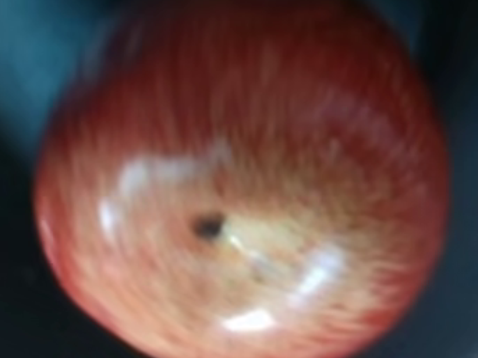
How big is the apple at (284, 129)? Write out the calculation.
Physical size ≈ 7.7 cm
Endpoints: (138, 348), (366, 7)
Size in the image = √((366 − 138)² + (348 − 7)²) = 410 px
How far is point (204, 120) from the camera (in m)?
0.144
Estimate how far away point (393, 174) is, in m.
0.146
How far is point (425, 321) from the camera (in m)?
0.176
